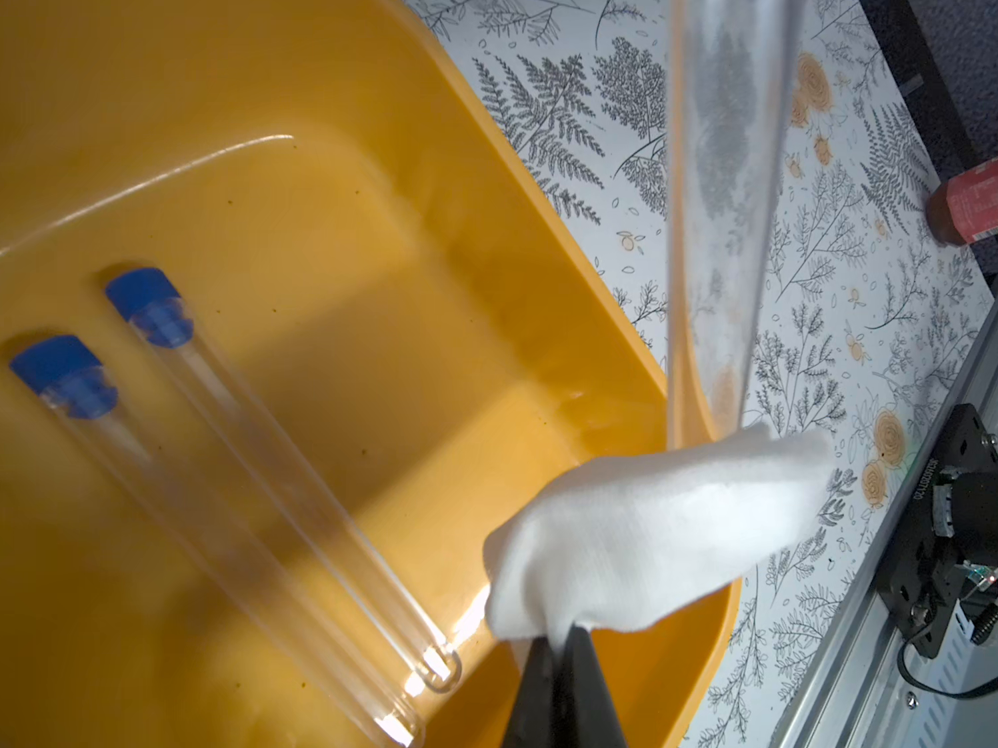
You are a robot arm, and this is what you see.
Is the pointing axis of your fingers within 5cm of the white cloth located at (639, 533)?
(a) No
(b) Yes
(b) Yes
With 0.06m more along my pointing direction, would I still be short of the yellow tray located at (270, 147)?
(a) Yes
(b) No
(a) Yes
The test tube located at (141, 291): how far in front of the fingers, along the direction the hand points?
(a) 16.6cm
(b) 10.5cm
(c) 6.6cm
(c) 6.6cm
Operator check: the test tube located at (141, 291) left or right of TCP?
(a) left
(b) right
(a) left
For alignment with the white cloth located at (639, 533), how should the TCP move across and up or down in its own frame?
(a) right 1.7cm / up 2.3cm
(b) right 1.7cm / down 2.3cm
(a) right 1.7cm / up 2.3cm
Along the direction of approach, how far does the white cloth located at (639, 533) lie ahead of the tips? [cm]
0.7cm
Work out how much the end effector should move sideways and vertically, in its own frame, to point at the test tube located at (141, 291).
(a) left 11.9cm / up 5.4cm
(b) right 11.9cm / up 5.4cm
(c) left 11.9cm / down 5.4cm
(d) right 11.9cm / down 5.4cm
(a) left 11.9cm / up 5.4cm
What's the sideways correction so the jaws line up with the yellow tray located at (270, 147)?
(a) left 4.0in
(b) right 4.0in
(a) left 4.0in
